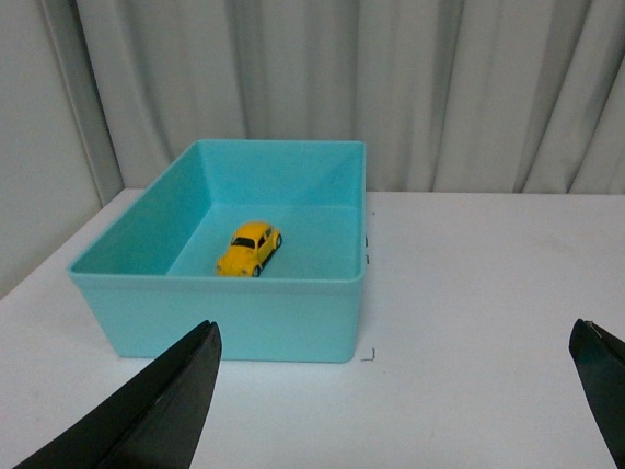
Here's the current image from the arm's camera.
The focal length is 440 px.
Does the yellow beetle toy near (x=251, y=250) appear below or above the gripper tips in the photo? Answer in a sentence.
The yellow beetle toy near (x=251, y=250) appears above the gripper tips in the photo.

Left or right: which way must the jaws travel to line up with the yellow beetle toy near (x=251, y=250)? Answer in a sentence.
For alignment with the yellow beetle toy near (x=251, y=250), the direction of travel is left.

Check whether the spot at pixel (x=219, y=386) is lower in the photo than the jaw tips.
Yes.

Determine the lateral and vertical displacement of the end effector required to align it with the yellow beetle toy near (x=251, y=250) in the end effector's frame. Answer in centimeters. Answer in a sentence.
To center the yellow beetle toy near (x=251, y=250) on the tool axis, the gripper moves 11.9cm to the left and 19.4cm down.

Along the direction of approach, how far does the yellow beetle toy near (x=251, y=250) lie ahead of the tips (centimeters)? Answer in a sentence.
The approach-axis offset between the TCP and the yellow beetle toy near (x=251, y=250) is 33.8cm.

